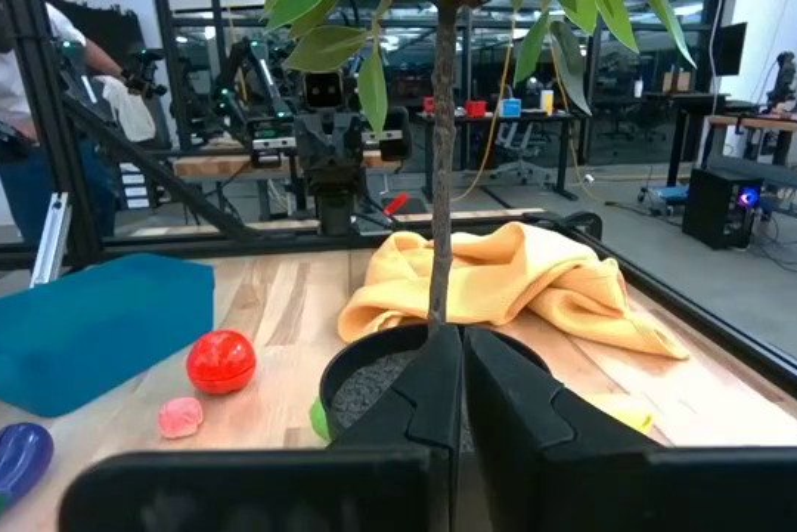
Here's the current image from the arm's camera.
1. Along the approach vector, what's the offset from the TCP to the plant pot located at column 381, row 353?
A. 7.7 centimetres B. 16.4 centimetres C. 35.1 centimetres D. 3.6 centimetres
B
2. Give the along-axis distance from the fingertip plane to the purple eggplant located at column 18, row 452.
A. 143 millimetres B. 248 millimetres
A
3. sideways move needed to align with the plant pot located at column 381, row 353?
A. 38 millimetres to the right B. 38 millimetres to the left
B
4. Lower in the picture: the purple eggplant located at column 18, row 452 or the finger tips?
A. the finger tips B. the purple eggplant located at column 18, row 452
B
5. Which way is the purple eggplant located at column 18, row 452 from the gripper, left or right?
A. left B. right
A
